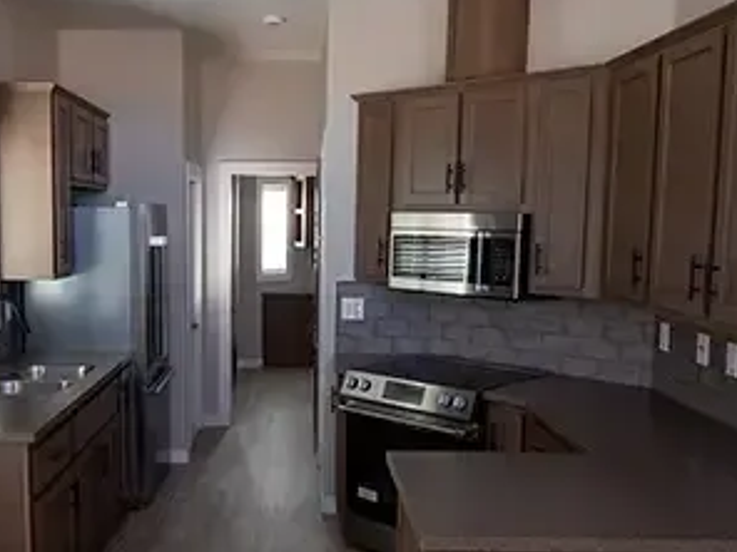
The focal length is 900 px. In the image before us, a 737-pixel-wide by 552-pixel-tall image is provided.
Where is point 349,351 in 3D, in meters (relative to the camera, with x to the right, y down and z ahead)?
(-0.11, 0.41, 4.79)

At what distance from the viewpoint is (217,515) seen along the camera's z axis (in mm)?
4878

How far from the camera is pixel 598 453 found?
2.93 meters

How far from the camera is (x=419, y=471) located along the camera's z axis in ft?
8.83

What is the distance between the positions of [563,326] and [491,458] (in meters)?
1.64

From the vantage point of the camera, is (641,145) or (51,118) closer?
(641,145)

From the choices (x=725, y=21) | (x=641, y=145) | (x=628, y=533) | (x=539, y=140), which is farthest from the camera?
(x=539, y=140)

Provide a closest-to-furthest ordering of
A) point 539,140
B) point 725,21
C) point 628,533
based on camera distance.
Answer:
point 628,533
point 725,21
point 539,140

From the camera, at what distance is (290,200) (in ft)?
33.4

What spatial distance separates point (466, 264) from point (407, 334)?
2.42ft

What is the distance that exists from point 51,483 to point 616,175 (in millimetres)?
2512

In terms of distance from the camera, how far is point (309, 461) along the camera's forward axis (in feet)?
19.9

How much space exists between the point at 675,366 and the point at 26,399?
2713mm

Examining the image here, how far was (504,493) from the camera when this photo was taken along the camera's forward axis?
2.50 meters

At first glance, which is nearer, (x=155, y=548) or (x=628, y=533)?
(x=628, y=533)

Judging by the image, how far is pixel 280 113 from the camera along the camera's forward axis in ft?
22.2

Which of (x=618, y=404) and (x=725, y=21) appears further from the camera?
(x=618, y=404)

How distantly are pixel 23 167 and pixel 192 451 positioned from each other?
277 centimetres

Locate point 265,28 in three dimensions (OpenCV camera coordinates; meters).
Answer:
(-0.66, -1.54, 5.72)

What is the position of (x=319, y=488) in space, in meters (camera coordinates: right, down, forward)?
(-0.28, 1.22, 5.05)

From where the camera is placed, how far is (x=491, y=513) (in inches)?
91.8

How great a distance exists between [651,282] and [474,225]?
103 cm

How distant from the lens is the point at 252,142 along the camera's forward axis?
6.74 metres
